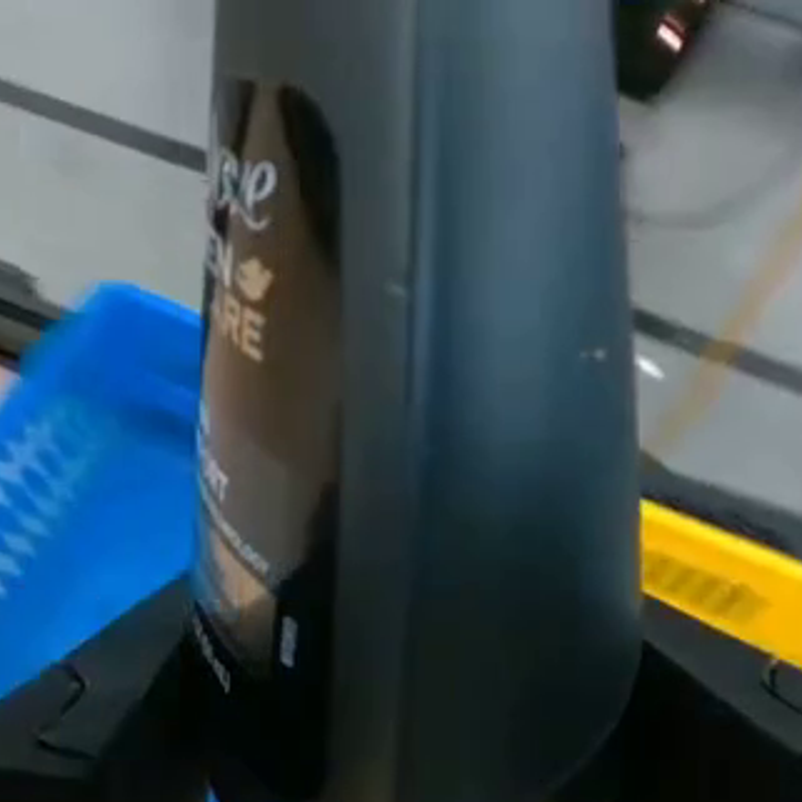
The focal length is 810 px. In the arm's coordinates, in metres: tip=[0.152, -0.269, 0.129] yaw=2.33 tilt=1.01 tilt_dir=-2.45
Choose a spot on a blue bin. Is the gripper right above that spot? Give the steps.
Blue bin: at (1, 575)
Where the gripper would land: (383, 593)
Error right in the image ≈ -0.085 m
Error up in the image ≈ 0.060 m
Image right, in the arm's axes = (cos(yaw), sin(yaw)) = (cos(2.33), sin(2.33)) = (-0.688, 0.725)
Image up, in the arm's axes = (-sin(yaw), cos(yaw)) = (-0.725, -0.688)
Move = error right × image right + error up × image up = -0.085 × (-0.688, 0.725) + 0.060 × (-0.725, -0.688) = (0.015, -0.103) m
Goal = tip + move = (0.152, -0.269) + (0.015, -0.103) = (0.167, -0.372) m
Distance to move = √(0.015² + (-0.103)²) = 0.104 m
Lined up (within 0.02 m)? 0.104 ≥ 0.02, so no
